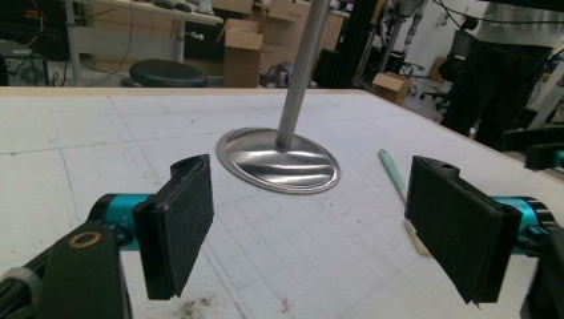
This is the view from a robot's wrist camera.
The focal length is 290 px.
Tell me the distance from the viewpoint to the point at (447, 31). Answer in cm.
363.2 centimeters, roughly.

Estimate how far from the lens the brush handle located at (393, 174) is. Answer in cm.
I'd estimate 36.3 centimeters.

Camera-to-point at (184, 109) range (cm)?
40.6 centimeters or so.

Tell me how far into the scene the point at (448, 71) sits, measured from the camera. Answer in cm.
About 353.0 centimeters from the camera.

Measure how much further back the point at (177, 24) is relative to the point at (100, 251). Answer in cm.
I'd say 180.1 centimeters.

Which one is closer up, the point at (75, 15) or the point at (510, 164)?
The point at (510, 164) is in front.

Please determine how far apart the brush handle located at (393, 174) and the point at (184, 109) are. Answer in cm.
It comes to 29.5 centimeters.

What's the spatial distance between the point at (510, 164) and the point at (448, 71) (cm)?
Estimated: 359.5 centimeters.

